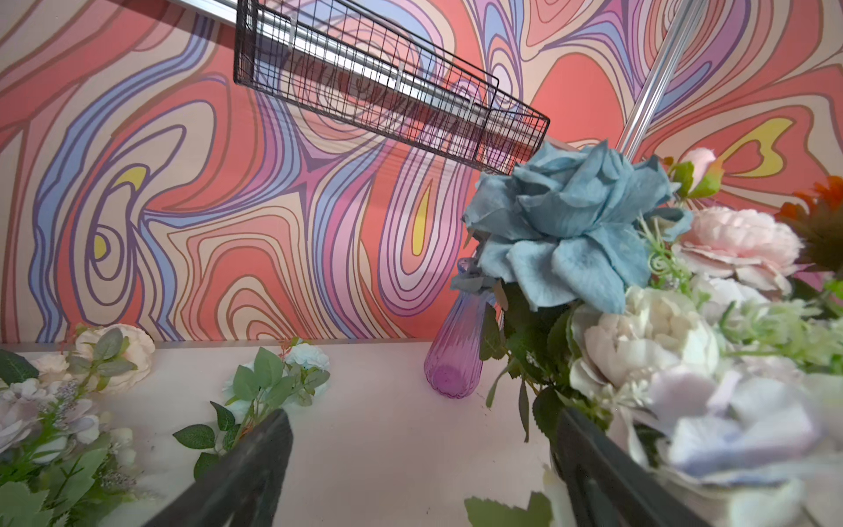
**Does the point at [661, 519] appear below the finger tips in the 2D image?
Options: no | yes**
yes

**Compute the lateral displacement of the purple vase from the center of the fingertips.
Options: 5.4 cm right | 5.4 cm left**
5.4 cm right

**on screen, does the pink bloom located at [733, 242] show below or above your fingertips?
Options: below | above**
above

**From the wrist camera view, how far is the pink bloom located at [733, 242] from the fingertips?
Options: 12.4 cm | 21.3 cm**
21.3 cm

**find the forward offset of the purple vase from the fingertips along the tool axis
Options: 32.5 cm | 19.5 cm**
32.5 cm

